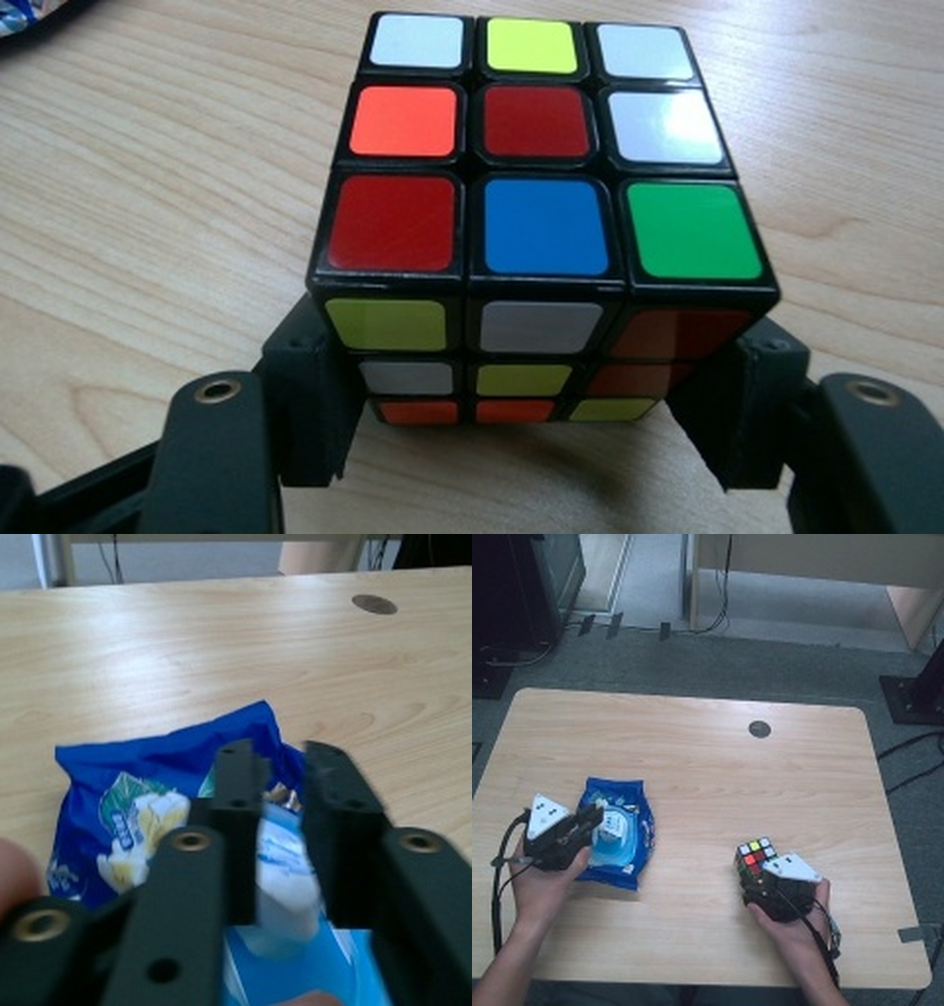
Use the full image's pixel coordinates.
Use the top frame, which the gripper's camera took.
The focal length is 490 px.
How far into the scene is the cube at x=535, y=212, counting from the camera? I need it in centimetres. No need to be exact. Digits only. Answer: 6
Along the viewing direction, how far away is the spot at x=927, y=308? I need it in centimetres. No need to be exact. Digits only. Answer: 12
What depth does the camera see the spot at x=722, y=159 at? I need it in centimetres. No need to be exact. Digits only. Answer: 6
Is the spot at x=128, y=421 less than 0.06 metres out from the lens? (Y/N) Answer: N.
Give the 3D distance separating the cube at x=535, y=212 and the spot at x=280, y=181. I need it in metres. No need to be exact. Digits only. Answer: 0.10
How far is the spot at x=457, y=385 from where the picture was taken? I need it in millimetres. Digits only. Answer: 75
